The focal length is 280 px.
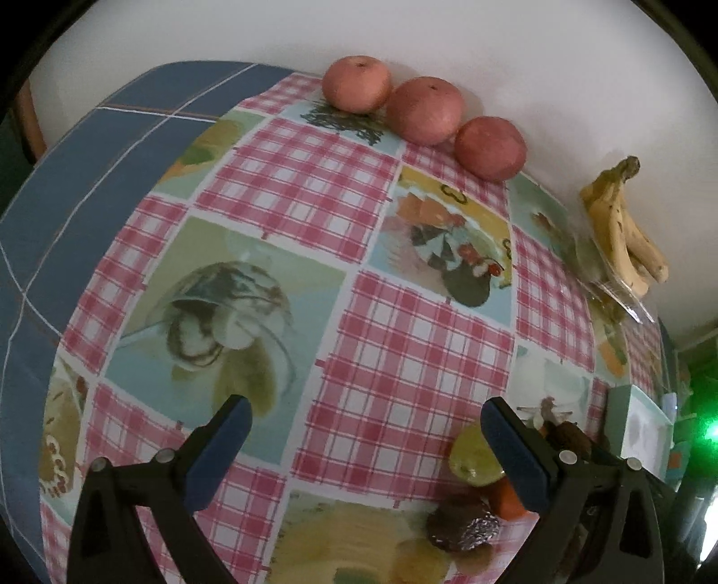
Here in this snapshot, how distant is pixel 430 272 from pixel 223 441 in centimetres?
15.3

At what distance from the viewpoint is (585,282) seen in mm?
239

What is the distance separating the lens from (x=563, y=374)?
186 mm

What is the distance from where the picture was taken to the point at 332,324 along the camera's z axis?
150mm

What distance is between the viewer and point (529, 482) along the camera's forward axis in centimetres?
6.3

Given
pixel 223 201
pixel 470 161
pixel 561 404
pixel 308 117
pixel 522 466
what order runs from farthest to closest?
pixel 470 161 → pixel 308 117 → pixel 561 404 → pixel 223 201 → pixel 522 466

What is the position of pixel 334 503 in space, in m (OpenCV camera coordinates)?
(-0.015, 0.097, 0.119)

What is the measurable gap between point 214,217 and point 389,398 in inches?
6.06

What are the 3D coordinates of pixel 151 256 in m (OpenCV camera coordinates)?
(-0.132, -0.037, 0.131)

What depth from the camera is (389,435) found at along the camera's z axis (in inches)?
5.48

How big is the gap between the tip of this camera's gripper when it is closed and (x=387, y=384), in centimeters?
2.2

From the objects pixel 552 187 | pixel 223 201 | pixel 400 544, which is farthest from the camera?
pixel 552 187

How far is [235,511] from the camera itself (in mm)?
103

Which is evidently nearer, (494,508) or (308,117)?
(494,508)

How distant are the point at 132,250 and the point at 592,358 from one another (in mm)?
396

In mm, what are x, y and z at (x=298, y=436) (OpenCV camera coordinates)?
(-33, 61, 127)

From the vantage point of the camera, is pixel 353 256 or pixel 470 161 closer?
pixel 353 256

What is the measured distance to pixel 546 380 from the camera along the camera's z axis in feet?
0.589

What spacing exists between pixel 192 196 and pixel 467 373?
0.219 metres

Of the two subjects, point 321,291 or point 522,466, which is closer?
point 522,466

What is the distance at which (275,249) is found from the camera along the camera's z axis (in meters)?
0.154

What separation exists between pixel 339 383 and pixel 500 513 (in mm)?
125

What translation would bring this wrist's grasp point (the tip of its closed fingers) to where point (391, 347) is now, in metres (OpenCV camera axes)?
(0.016, -0.017, 0.025)

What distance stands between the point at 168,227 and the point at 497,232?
0.840 ft

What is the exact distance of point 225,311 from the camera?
5.36 inches

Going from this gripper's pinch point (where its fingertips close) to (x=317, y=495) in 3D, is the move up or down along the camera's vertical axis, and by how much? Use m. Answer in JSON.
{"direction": "down", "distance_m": 0.057}

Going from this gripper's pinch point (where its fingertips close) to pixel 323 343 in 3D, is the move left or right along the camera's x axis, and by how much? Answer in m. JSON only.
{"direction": "left", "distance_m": 0.021}
